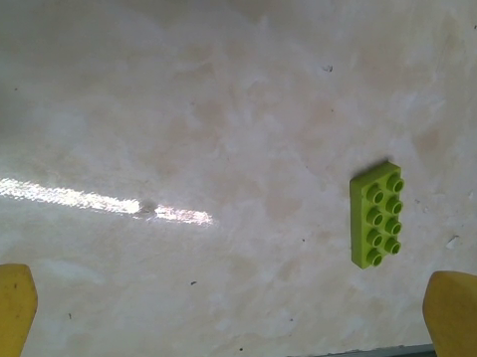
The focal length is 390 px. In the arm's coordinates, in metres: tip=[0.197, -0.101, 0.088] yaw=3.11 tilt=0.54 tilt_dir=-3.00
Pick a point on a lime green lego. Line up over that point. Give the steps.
Lime green lego: pixel (374, 190)
Where the gripper would land: (131, 170)
Error right in the picture ≈ 0.131 m
Error up in the picture ≈ -0.036 m
Picture right, in the arm's axes = (cos(yaw), sin(yaw)) = (cos(3.11), sin(3.11)) = (-1.000, 0.032)
Picture up, in the arm's axes = (-sin(yaw), cos(yaw)) = (-0.032, -1.000)
Move = error right × picture right + error up × picture up = 0.131 × (-1.000, 0.032) + (-0.036) × (-0.032, -1.000) = (-0.130, 0.040) m
Goal = tip + move = (0.197, -0.101) + (-0.130, 0.040) = (0.067, -0.061) m
Distance to move = √((-0.130)² + 0.040²) = 0.136 m
Already lined up (within 0.02 m)? 0.136 ≥ 0.02, so no
